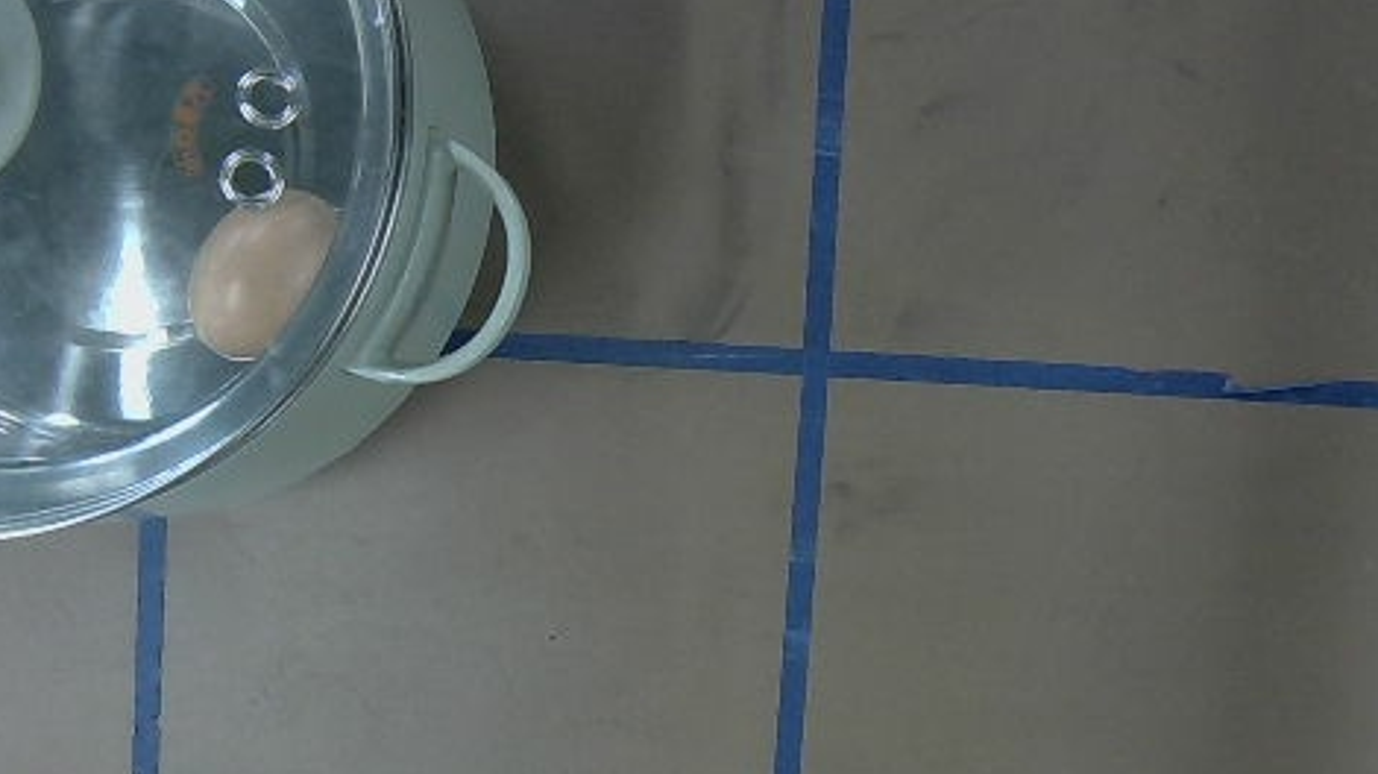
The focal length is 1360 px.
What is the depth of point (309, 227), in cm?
42.5
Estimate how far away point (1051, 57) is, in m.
0.493
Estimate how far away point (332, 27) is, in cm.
42.7
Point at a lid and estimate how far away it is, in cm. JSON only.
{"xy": [104, 86], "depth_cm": 42.9}
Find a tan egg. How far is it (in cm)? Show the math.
Position in the image: (259, 256)
Endpoints: (215, 350), (294, 193)
Size in the image = √((294 − 215)² + (350 − 193)²) = 176 px
Actual size ≈ 5.6 cm
Distance = focal length × actual size / size in the image = 1360 × 5.6 / 176 = 43.3 cm
